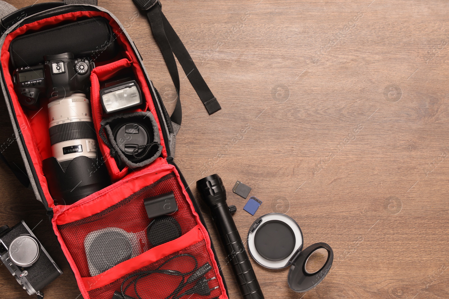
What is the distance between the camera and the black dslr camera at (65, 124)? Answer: about 61.0 cm
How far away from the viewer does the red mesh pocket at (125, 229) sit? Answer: about 59.1 cm
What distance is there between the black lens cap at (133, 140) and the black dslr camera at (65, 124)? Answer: about 13.3 cm
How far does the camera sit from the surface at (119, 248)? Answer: about 57.9 cm
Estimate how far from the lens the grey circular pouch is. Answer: about 60.5 cm
